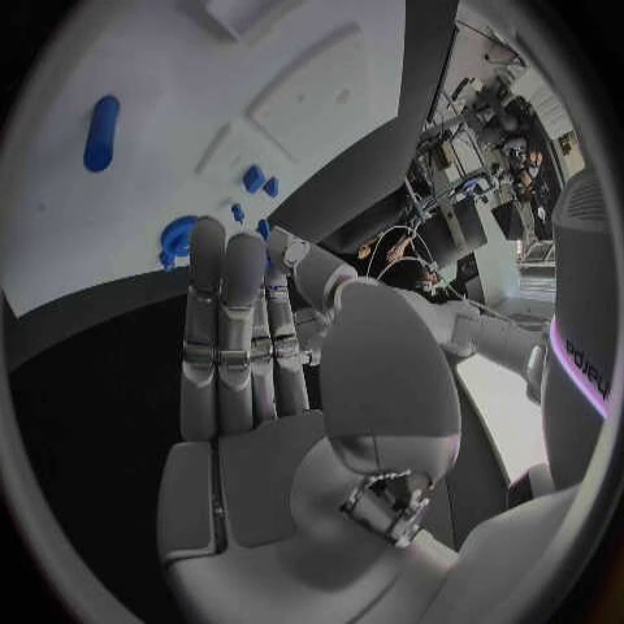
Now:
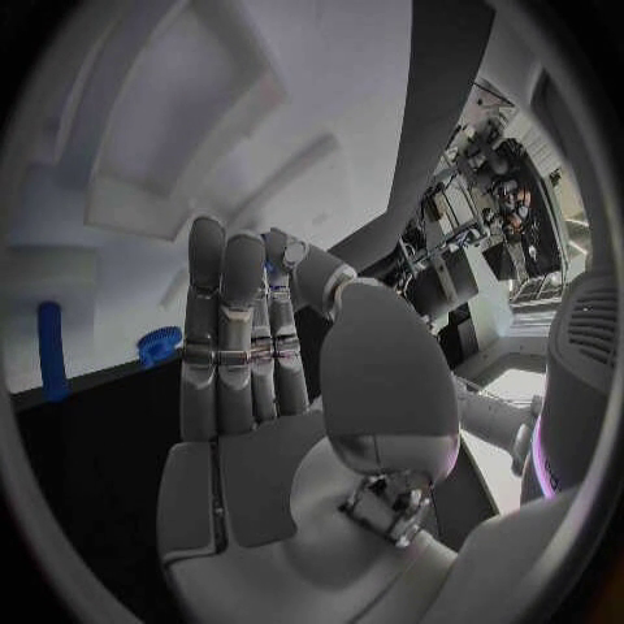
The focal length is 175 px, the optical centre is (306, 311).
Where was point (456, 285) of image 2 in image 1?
[466, 233]
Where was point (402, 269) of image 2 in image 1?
[410, 217]
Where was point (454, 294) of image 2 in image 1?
[463, 242]
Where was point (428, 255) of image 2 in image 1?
[436, 202]
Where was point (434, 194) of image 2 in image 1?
[442, 142]
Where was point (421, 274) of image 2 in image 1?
[430, 222]
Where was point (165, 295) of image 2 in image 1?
[200, 155]
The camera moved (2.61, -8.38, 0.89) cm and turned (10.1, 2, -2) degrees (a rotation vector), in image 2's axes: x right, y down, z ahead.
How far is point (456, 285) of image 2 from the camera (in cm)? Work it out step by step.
Same point in image 1: (466, 233)
Lens distortion: too large to triangulate
Depth by eye ≈ 90.1 cm
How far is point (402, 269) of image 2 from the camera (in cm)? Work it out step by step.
Same point in image 1: (410, 217)
Lens distortion: too large to triangulate
Depth by eye ≈ 132.7 cm
